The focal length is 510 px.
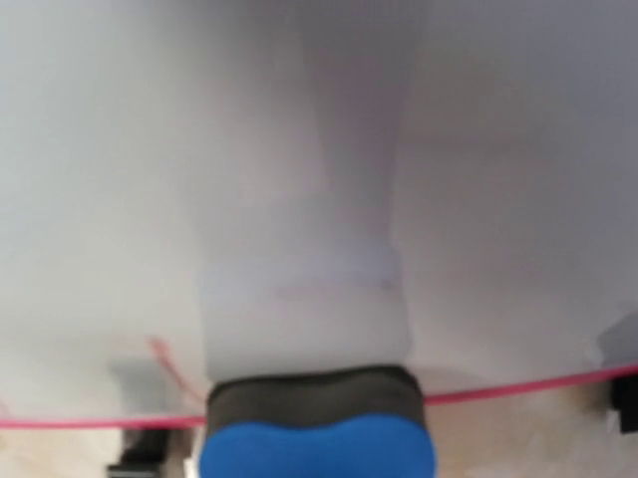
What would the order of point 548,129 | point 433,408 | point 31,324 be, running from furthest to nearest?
1. point 433,408
2. point 31,324
3. point 548,129

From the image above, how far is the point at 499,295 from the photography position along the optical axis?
7.6 cm

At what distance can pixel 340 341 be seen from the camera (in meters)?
0.081

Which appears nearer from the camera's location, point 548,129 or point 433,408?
point 548,129

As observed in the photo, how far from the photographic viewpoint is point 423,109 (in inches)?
1.94

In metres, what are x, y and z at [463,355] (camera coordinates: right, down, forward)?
(0.027, 0.021, 0.089)

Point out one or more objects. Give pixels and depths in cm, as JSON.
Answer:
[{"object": "blue eraser", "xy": [317, 445], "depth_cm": 7.0}]

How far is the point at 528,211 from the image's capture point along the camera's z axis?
6.2 centimetres

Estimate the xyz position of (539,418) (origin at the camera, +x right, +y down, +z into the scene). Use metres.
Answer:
(0.070, 0.056, 0.145)

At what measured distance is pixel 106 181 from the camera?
2.09 inches

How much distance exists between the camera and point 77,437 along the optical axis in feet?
0.436

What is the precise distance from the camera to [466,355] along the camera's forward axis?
8.9 cm

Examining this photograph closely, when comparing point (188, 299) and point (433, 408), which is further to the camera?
point (433, 408)

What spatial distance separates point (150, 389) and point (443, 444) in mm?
91

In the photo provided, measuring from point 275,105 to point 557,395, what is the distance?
13.9cm

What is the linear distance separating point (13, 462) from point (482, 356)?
13.6cm

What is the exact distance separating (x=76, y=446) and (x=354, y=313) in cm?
10.6

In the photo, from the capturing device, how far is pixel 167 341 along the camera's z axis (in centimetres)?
7.9
